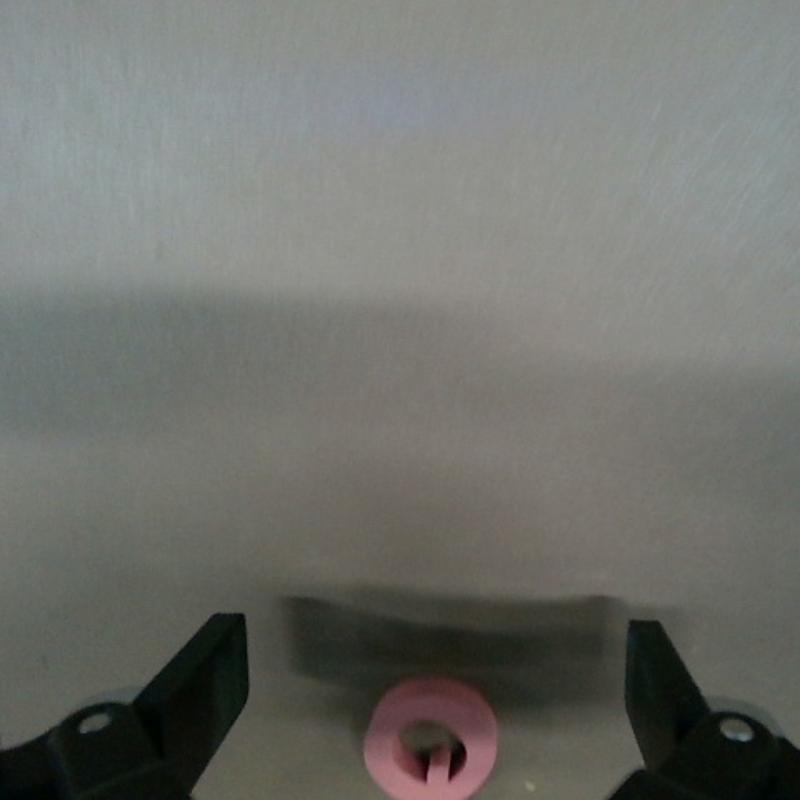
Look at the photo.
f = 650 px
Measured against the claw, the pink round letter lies left.
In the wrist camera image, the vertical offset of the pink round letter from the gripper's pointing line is 24 millimetres down.
